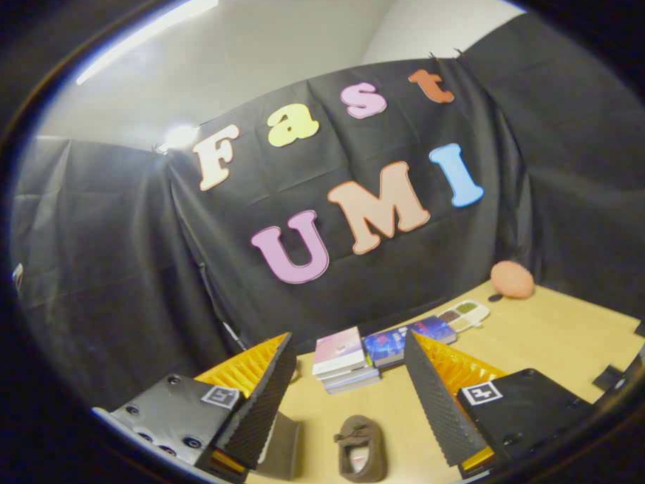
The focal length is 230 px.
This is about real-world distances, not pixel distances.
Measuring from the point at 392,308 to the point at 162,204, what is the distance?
127.8 cm

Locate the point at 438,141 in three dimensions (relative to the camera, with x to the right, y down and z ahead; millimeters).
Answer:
(490, -520, 842)

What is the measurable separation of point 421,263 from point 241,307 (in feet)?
2.85

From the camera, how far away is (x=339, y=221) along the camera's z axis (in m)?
0.94

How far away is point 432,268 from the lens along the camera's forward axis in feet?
2.96

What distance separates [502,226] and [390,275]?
0.59 metres

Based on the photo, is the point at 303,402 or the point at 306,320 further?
the point at 306,320

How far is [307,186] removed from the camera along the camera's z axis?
949mm

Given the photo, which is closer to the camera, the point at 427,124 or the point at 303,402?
the point at 303,402

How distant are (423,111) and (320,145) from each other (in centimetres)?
52.0

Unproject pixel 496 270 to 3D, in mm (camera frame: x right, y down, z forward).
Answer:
(581, 110, 620)

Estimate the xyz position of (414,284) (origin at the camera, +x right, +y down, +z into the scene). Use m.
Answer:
(0.392, 0.211, 0.923)

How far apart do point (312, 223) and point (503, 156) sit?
0.97 meters

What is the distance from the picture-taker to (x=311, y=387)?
0.61 m

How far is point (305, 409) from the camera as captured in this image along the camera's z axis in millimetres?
493

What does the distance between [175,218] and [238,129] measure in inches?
23.45

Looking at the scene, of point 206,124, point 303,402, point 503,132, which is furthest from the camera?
point 206,124

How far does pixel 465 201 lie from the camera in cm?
85.1

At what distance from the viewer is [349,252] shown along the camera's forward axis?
3.123 ft

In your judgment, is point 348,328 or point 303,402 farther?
point 348,328

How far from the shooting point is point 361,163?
903mm

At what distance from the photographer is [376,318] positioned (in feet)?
3.16

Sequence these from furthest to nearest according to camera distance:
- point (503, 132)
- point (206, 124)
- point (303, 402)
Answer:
point (206, 124) → point (503, 132) → point (303, 402)
